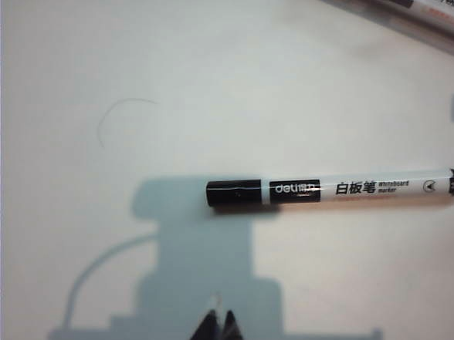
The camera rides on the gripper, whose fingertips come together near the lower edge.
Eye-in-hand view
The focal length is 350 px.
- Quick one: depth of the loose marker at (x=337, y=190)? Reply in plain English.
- That's 0.191 m.
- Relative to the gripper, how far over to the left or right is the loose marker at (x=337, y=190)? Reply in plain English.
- Should be 0.054 m to the right.
